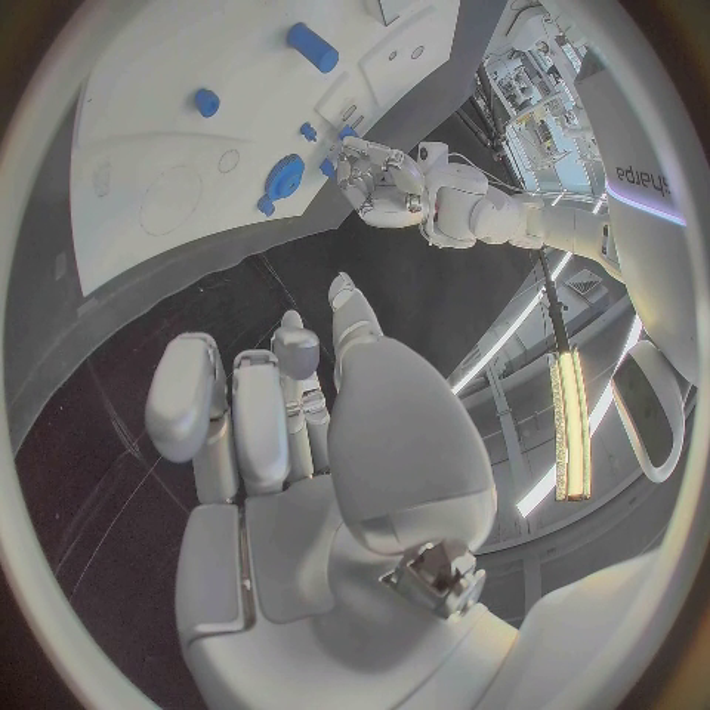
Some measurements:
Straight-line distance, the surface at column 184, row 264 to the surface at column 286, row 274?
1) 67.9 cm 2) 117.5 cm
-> 1)
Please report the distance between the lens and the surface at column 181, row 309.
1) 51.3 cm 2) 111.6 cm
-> 1)
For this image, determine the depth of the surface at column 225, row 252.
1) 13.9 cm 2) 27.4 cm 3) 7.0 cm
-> 2)
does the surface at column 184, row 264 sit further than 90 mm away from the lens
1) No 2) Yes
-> 2)
